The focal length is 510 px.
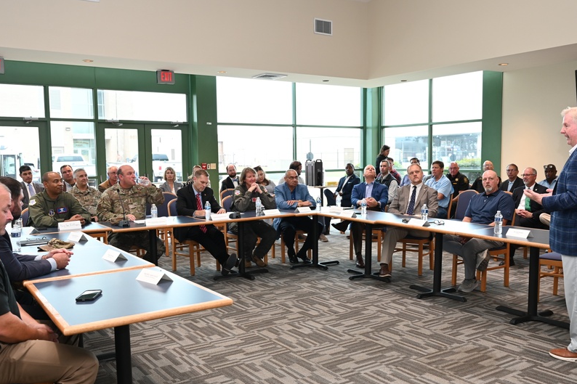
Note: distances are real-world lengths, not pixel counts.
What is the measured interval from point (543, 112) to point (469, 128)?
1801 millimetres

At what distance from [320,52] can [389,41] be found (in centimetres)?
130

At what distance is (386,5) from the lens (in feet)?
30.5

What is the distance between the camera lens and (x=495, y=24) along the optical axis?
7.58 meters

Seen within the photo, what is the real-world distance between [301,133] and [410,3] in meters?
4.30

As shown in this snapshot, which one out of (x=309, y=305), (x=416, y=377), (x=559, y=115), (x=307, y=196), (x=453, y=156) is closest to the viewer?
(x=416, y=377)

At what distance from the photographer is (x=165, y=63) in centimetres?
786

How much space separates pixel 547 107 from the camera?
8832 millimetres

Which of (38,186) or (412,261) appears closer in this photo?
(412,261)

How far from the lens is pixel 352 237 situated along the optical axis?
7.10 m

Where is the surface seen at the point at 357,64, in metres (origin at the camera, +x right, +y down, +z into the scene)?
(1.30, -2.39, 9.62)

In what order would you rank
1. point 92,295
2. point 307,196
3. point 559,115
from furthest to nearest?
1. point 559,115
2. point 307,196
3. point 92,295

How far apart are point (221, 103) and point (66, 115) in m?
3.13

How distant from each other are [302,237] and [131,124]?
5279 mm

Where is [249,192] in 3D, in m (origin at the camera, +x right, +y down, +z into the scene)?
(-0.51, 0.00, 6.76)

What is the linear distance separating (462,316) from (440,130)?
23.9 feet

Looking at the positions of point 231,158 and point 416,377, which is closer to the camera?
point 416,377

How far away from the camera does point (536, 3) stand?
23.0ft

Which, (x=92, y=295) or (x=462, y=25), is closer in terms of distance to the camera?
(x=92, y=295)

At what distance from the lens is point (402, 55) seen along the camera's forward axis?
904 cm

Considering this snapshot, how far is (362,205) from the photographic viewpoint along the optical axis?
256 inches

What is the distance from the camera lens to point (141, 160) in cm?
1083

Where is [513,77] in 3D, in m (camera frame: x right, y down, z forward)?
(4.16, -2.12, 9.42)
